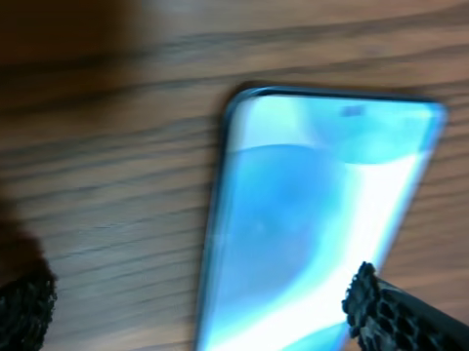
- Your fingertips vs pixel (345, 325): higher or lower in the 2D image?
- Higher.
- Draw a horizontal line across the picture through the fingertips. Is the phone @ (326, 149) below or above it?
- Above.
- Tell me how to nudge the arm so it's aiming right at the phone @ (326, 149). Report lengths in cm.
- 3.9 cm right, 3.6 cm up.
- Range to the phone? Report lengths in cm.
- 9.9 cm.
